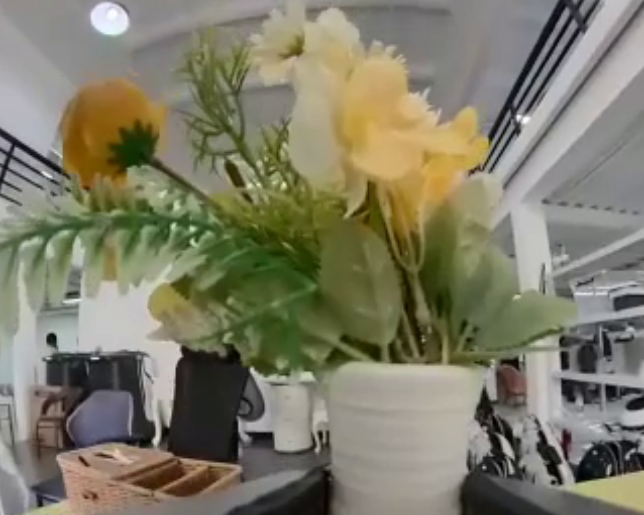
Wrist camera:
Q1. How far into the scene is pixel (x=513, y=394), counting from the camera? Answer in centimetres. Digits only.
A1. 455.4

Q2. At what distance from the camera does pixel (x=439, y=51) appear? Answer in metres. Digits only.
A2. 4.898

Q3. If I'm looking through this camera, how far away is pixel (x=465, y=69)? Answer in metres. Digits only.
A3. 4.162

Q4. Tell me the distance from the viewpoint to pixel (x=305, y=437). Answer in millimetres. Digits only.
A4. 2778

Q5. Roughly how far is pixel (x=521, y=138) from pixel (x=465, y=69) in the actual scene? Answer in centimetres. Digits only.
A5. 268.4

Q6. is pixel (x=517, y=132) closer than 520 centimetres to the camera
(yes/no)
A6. yes

